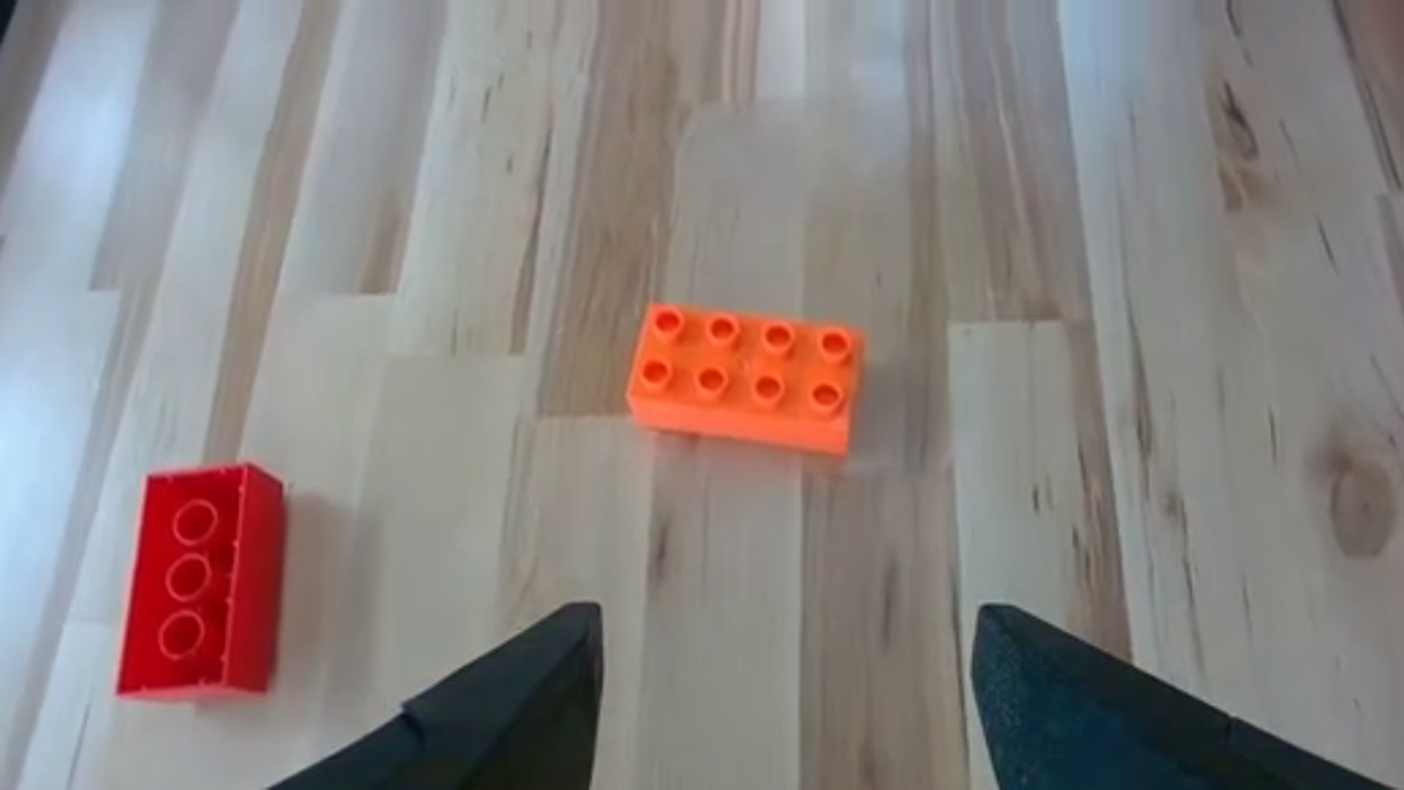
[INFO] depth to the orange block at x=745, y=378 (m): 0.248
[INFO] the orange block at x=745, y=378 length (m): 0.063
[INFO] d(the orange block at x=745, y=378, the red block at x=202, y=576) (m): 0.164
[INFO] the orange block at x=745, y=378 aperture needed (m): 0.035
